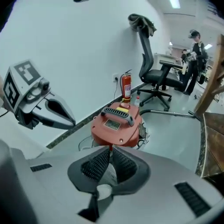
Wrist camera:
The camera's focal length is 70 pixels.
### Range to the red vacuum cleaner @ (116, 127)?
10in.

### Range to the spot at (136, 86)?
52in.

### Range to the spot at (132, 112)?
13in.

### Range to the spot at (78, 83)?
23in.

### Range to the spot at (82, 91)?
26in.

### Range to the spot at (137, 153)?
3in.

